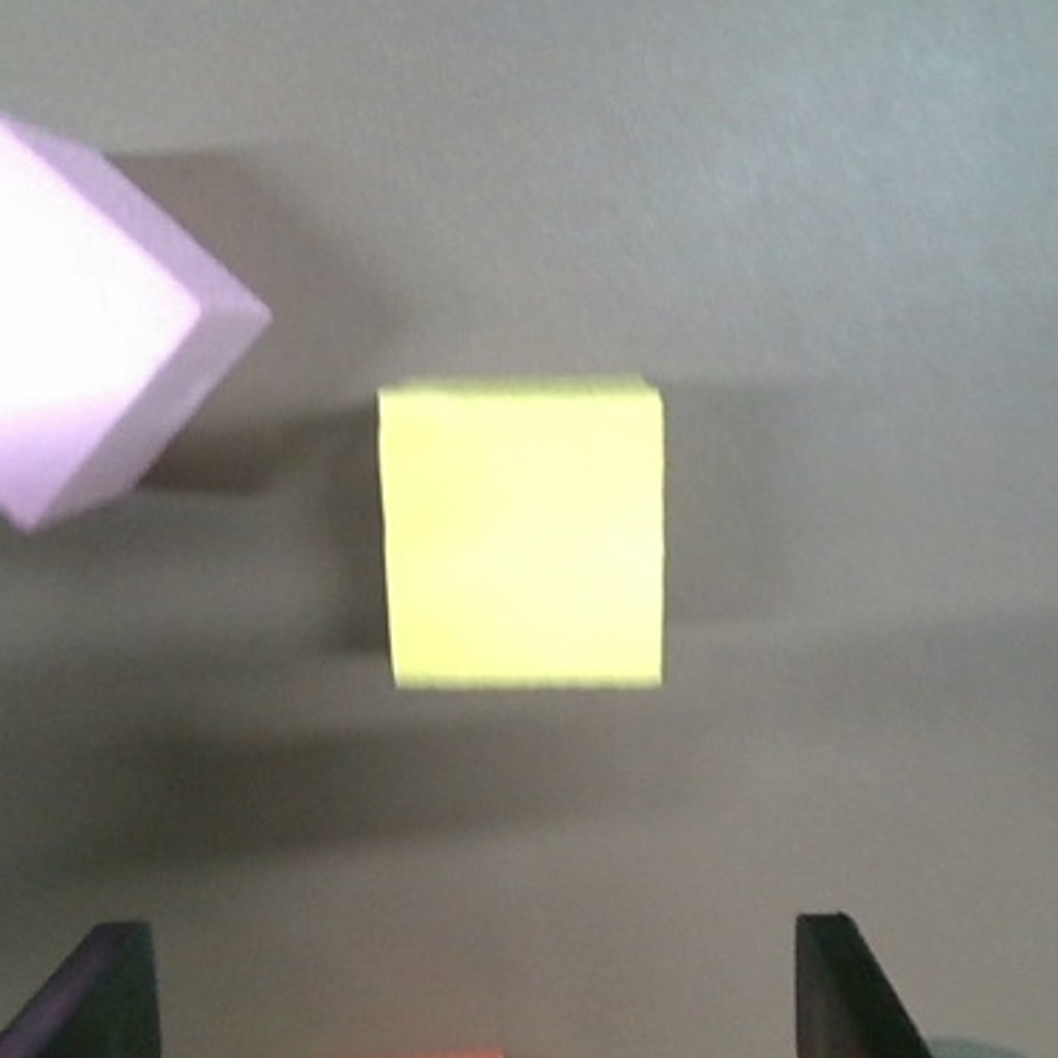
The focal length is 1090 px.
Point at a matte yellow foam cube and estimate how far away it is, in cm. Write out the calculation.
Position in the image: (521, 488)
Edges: (386, 533), (662, 533)
Apparent size = 662 - 386 = 276 px
True size ≈ 5.9 cm
Distance = focal length * true size / apparent size = 1090 * 5.9 / 276 = 23.3 cm
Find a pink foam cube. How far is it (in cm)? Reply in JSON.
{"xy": [32, 319], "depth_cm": 22.4}
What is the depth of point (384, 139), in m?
0.271
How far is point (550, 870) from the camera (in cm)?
31.0
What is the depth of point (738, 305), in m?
0.279
